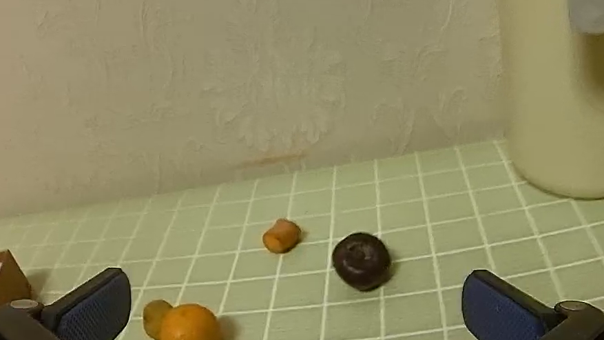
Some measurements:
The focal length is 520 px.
What would you say the width of the dark fruit at (x=360, y=256) is? (Unit: centimetres) A rough figure will do. Answer: 4
From where this photo was taken, how far away is the orange fruit at (x=188, y=331)? (Unit: centimetres) A rough figure will do. Answer: 30
